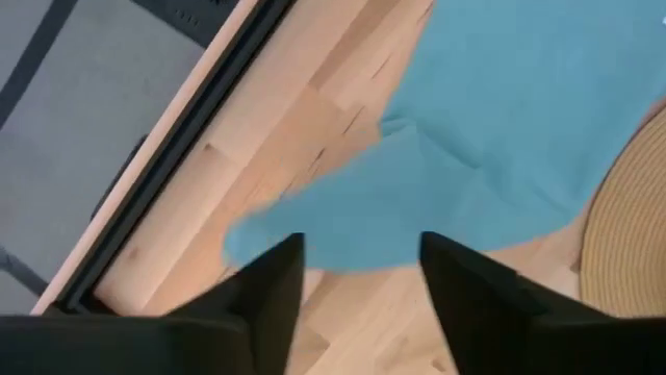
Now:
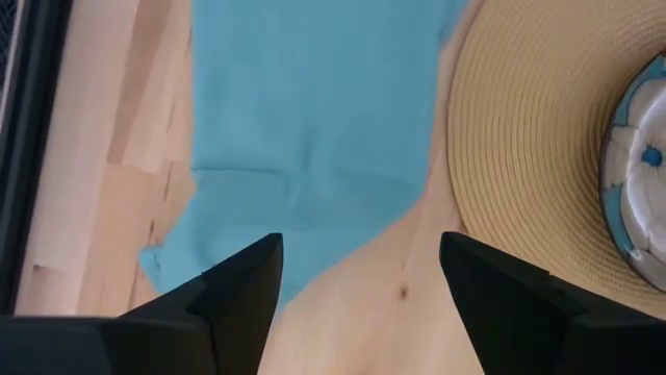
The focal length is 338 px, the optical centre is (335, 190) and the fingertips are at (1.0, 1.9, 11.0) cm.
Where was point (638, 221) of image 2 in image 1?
out of view
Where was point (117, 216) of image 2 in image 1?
[295, 132]
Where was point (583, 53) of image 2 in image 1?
out of view
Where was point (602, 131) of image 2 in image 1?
out of view
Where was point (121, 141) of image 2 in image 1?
[327, 71]
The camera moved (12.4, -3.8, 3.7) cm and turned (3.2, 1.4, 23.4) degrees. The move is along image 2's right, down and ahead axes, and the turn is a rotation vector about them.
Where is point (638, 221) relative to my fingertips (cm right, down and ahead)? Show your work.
Match in image 1: out of view, so can't triangulate
Depth ≈ 25.6 cm
Right of the camera ≈ 23.2 cm
Down from the camera ≈ 2.3 cm
From the fingertips = (right, down, depth) - fingertips = (23.2, 2.3, 25.6) - (1.0, 1.9, 11.0) = (22.2, 0.4, 14.6) cm
Between the fingers? no
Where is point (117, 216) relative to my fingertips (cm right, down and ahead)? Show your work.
Match in image 1: (295, 132)
Lens distortion: small
Without the rotation = (295, 132) rotated by (-3.2, -1.4, -23.4) degrees = (271, 173)
Disparity in x = 271 - 117 = 154 px
Pixels from centre = 271 - 335 = -64 px
Depth = (focal length · move right - pixels from centre · move ahead) / disparity = (338 · 12.4 - (-64) · 3.7) / 154 = (4191.2 - (-236.8)) / 154 = 4428 / 154 = 28.8 cm
Right of the camera ≈ -18.9 cm
Down from the camera ≈ 2.2 cm
From the fingertips = (right, down, depth) - fingertips = (-18.9, 2.2, 28.8) - (1.0, 1.9, 11.0) = (-19.9, 0.3, 17.8) cm
Between the fingers? no
